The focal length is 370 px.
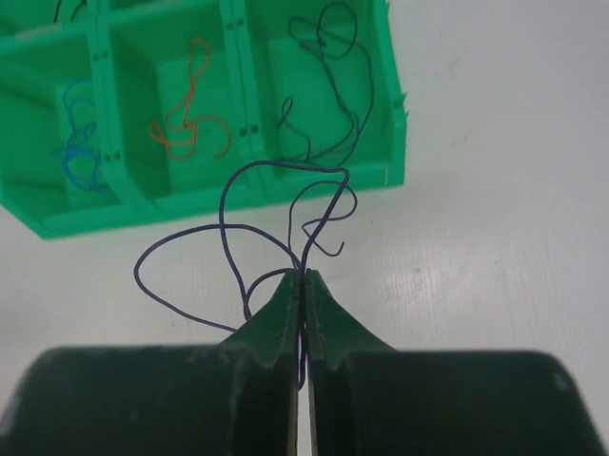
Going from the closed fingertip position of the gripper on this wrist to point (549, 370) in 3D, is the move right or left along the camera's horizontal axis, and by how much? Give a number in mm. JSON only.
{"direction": "right", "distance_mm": 23}

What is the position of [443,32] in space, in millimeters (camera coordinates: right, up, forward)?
(133, 194, 355)

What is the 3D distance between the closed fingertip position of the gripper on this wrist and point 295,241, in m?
0.215

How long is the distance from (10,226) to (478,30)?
0.534m

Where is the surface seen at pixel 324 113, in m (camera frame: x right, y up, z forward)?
(0.018, 0.116, 0.360)

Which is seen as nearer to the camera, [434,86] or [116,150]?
[116,150]

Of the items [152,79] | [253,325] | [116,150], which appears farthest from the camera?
[152,79]

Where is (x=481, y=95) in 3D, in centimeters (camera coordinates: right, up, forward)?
(16.6, 13.0, 34.6)

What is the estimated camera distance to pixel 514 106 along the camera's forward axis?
1.120 feet

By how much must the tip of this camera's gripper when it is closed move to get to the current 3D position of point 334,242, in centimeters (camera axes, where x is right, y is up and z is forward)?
(2.9, 0.8, 20.9)

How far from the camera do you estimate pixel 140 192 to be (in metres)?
0.328

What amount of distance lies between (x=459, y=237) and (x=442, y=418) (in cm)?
33.9

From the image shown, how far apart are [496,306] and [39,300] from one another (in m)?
0.469

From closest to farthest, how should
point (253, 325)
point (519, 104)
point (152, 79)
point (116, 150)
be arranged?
1. point (253, 325)
2. point (116, 150)
3. point (519, 104)
4. point (152, 79)

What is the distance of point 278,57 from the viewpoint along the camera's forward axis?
0.370 meters

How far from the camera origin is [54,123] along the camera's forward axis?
1.299 feet

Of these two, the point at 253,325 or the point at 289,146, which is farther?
the point at 289,146

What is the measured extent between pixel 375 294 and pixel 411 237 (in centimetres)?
6.3

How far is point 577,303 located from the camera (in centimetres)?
32.3

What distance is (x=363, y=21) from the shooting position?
13.18 inches

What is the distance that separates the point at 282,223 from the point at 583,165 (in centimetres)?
28.0

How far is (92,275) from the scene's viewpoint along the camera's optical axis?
0.395 metres

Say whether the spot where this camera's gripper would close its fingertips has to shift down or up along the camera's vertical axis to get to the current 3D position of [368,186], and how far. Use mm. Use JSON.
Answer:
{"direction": "up", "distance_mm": 59}

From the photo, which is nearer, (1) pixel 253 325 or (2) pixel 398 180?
(1) pixel 253 325

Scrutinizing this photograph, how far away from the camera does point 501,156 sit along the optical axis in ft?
1.117

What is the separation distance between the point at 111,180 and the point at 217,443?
33.3 cm

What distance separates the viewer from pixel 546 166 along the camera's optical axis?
1.097 ft
